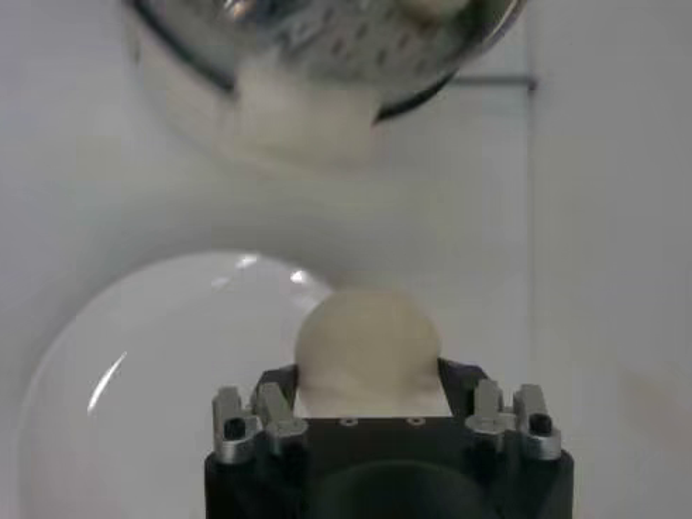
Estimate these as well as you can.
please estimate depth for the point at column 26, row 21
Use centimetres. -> I'd estimate 40.2cm.
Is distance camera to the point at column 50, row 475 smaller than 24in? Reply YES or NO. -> YES
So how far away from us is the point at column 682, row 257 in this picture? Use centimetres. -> That's 41.1cm.
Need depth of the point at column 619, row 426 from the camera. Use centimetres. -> That's 45.3cm.
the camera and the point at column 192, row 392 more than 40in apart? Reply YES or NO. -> NO
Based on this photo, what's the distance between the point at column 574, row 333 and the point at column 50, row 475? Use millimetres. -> Roughly 518mm in a straight line.
